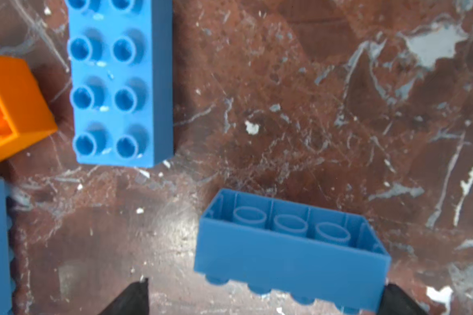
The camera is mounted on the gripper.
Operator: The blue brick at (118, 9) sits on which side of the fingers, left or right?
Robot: left
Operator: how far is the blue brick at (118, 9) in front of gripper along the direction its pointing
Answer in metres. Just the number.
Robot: 0.042
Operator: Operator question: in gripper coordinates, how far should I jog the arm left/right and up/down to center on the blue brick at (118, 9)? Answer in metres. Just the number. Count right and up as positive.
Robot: (-0.046, 0.082)
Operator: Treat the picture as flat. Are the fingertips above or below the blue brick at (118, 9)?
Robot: below
